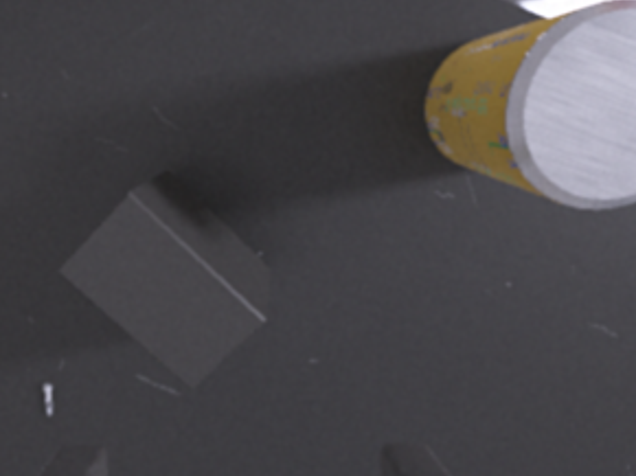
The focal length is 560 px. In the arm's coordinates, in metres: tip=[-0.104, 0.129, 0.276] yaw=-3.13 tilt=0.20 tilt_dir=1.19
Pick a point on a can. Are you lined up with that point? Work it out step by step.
Can: at (580, 102)
Going straight down, the gripper lands at: (269, 262)
Gap right in the picture ≈ 0.101 m
Gap up in the picture ≈ 0.090 m
Picture right, in the arm's axes = (cos(yaw), sin(yaw)) = (cos(-3.13), sin(-3.13)) = (-1.000, -0.012)
Picture up, in the arm's axes = (-sin(yaw), cos(yaw)) = (0.012, -1.000)
Move = gap right × picture right + gap up × picture up = 0.101 × (-1.000, -0.012) + 0.090 × (0.012, -1.000) = (-0.100, -0.091) m
Goal = tip + move = (-0.104, 0.129) + (-0.100, -0.091) = (-0.204, 0.038) m
Length of the move = √((-0.100)² + (-0.091)²) = 0.135 m
Lined up (within 0.02 m)? 0.135 ≥ 0.02, so no
